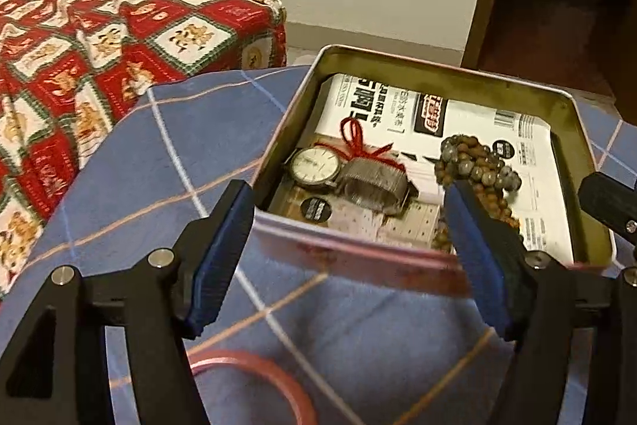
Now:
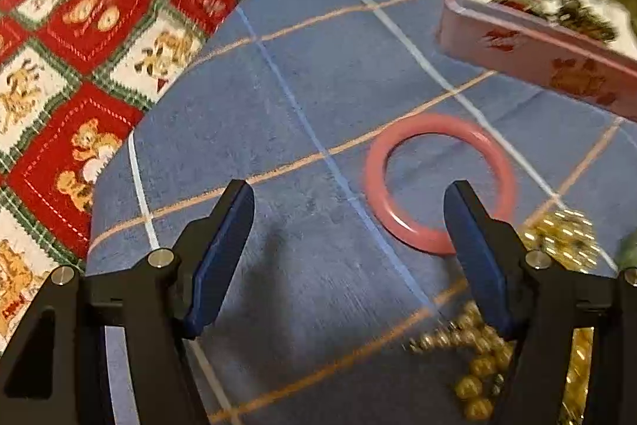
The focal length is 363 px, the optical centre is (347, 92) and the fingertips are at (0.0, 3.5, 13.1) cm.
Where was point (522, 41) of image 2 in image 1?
[342, 255]
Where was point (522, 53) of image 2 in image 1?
[350, 263]
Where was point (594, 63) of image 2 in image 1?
[452, 271]
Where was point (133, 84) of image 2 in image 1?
out of view
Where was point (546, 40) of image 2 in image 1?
[371, 255]
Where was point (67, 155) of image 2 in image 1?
out of view
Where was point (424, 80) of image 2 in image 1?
[232, 297]
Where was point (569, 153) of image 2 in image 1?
[411, 382]
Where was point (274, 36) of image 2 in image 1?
[86, 241]
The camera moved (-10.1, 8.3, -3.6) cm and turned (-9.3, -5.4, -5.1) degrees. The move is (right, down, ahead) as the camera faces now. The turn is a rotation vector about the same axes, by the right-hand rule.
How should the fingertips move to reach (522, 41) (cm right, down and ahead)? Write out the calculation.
In image 1: (342, 255)
Lens distortion: too large to triangulate
Depth by eye ≈ 20.8 cm
Right of the camera ≈ 11.0 cm
Down from the camera ≈ -3.2 cm
From the fingertips = (right, down, depth) - fingertips = (11.0, -3.2, 20.8) - (0.0, 3.5, 13.1) = (11.0, -6.7, 7.7) cm
Between the fingers? no
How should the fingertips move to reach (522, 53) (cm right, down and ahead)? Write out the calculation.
In image 1: (350, 263)
Lens distortion: too large to triangulate
Depth by eye ≈ 21.3 cm
Right of the camera ≈ 11.3 cm
Down from the camera ≈ -2.5 cm
From the fingertips = (right, down, depth) - fingertips = (11.3, -2.5, 21.3) - (0.0, 3.5, 13.1) = (11.3, -6.0, 8.2) cm
Between the fingers? no
